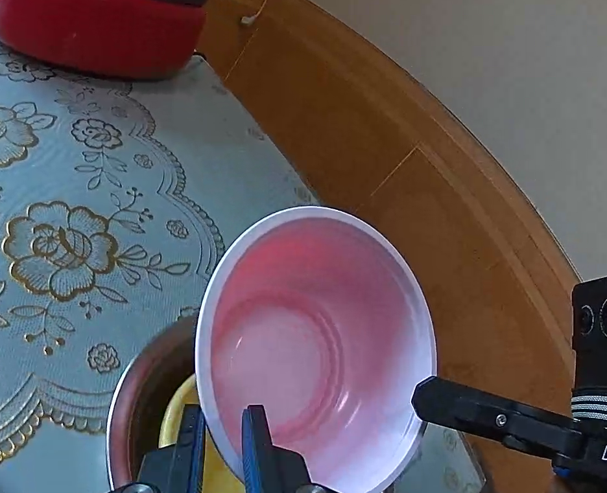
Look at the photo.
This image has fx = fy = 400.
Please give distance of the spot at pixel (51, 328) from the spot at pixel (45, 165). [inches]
Roughly 6.4 inches in a straight line.
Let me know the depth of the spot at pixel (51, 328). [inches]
Approximately 8.0 inches.
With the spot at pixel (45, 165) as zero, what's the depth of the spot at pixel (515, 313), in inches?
Estimated 27.5 inches.
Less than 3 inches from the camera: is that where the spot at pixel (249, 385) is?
no
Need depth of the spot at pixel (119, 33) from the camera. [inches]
It's about 15.8 inches away.
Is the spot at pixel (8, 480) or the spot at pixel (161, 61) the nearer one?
The spot at pixel (8, 480) is closest.
